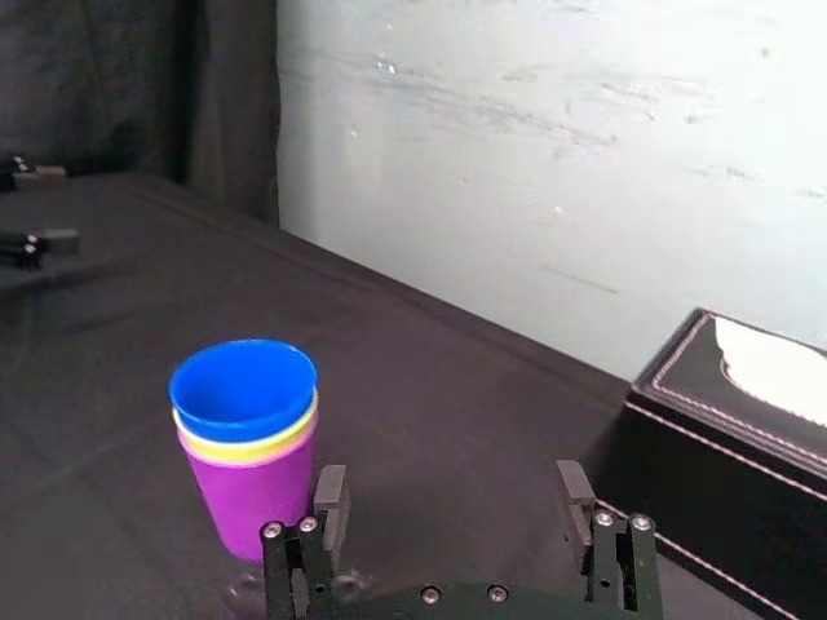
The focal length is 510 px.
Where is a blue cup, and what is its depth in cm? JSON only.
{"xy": [239, 390], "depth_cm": 25.8}
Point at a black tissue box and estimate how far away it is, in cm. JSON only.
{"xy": [707, 455], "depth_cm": 24.6}
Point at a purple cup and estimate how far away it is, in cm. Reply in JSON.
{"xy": [248, 496], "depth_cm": 22.6}
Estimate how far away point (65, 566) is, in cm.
25.5
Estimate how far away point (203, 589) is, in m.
0.25
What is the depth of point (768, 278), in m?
0.55
